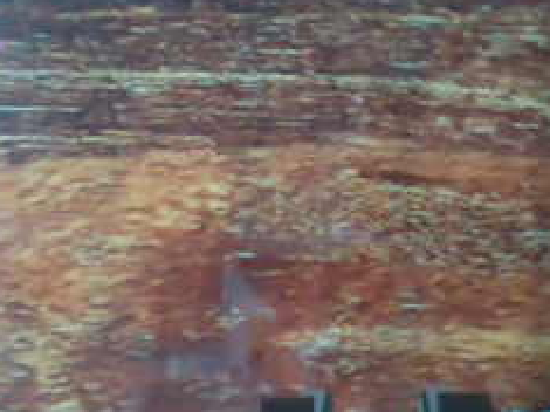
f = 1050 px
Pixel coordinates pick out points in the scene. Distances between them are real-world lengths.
Question: Determine the distance from the spot at pixel (314,17) to the spot at pixel (338,356).
Answer: Around 3.5 in.

Question: How far off is the spot at pixel (532,354) from whoever took this picture?
Answer: It's 11.0 in away.

Question: In this picture, how far from the camera is the spot at pixel (286,272)?
Answer: Estimated at 11.2 in.

